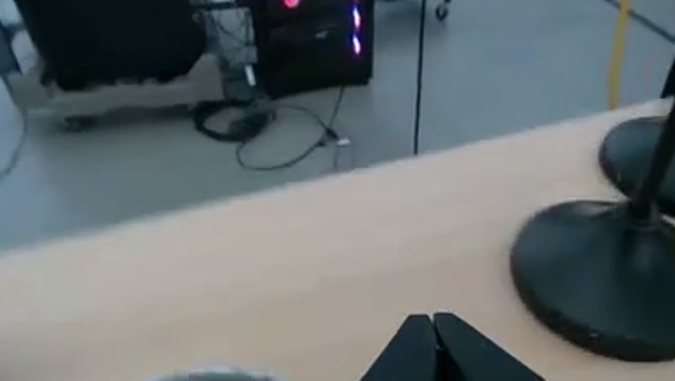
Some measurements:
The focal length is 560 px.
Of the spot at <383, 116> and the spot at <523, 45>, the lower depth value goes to the spot at <383, 116>.
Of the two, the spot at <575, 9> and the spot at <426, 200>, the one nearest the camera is the spot at <426, 200>.
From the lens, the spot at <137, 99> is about 219 centimetres away.
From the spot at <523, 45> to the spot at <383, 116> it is 99 centimetres.
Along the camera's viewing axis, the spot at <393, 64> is 261 centimetres out.
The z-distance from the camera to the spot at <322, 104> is 232 centimetres.
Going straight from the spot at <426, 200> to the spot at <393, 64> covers 247 centimetres.
